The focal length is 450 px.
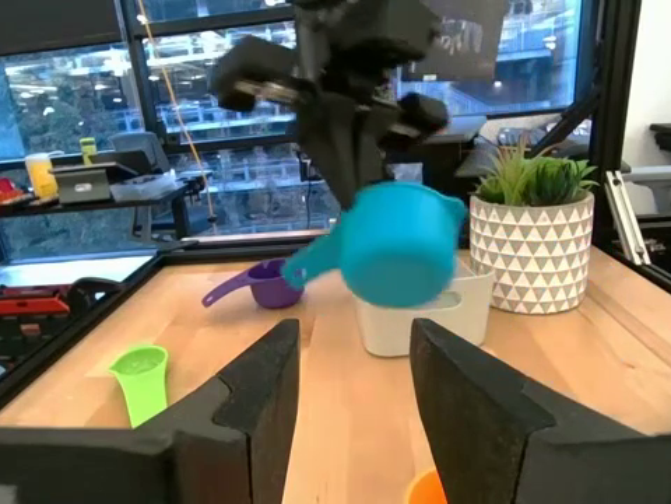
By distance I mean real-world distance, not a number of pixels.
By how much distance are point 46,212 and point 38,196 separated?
188 millimetres

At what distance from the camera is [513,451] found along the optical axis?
0.062 metres

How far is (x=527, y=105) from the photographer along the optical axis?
10.595 feet

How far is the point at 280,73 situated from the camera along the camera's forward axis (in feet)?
0.966

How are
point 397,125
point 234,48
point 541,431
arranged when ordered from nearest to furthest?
point 541,431 < point 234,48 < point 397,125

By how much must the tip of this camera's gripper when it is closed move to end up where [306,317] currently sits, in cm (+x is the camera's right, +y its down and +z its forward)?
(-4.1, 6.1, 45.2)

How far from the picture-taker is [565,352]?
449 mm

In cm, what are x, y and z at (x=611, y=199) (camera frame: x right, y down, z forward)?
(40.4, -7.7, 68.2)

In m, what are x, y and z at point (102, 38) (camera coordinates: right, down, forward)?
(-1.590, -1.456, 2.996)

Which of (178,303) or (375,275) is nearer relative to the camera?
(375,275)

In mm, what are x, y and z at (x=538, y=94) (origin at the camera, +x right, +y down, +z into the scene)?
(1405, -1090, 3209)

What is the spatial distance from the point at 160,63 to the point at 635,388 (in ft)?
11.442

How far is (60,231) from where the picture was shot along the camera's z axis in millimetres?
3414

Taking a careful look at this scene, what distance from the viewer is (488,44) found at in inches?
49.04

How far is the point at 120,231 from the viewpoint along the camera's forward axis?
340.9cm

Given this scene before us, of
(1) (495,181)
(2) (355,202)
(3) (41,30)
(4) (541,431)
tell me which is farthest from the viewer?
(3) (41,30)

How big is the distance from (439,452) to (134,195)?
2213 mm

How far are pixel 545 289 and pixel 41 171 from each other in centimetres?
235.5

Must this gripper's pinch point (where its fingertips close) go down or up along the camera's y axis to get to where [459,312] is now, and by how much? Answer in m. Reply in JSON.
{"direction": "down", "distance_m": 0.039}

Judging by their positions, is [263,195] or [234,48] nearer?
[234,48]

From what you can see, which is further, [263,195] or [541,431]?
[263,195]

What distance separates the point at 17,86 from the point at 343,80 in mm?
3830

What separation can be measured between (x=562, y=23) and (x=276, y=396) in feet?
12.136

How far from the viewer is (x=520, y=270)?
1.674 feet

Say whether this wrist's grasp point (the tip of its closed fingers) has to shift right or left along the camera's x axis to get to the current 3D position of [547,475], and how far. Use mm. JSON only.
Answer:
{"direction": "right", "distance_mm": 21}

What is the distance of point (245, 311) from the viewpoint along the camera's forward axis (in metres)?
0.592

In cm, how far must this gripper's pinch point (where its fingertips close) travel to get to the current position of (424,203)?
21.3
